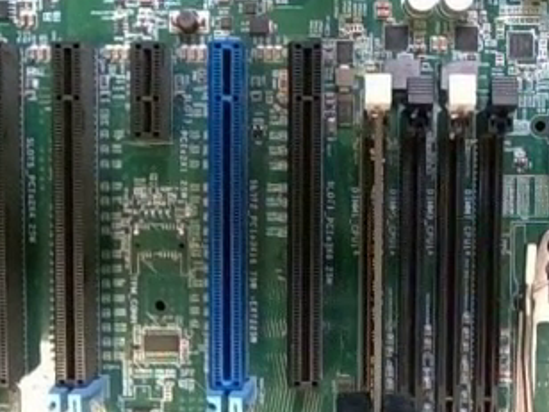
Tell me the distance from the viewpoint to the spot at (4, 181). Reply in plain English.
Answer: From the look of it, the spot at (4, 181) is 186 mm from the camera.
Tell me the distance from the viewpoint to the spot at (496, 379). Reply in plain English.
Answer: From the look of it, the spot at (496, 379) is 184 mm from the camera.
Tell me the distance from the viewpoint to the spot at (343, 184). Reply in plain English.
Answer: From the look of it, the spot at (343, 184) is 187 mm from the camera.
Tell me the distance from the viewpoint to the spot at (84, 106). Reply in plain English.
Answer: From the look of it, the spot at (84, 106) is 184 mm from the camera.
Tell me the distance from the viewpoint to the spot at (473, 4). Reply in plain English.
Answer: From the look of it, the spot at (473, 4) is 183 mm from the camera.
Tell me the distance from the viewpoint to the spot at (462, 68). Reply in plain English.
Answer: From the look of it, the spot at (462, 68) is 173 mm from the camera.
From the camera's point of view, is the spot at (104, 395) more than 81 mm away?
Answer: yes
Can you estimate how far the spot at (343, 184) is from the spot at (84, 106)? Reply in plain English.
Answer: The segment joining the spot at (84, 106) and the spot at (343, 184) has a length of 70 mm.
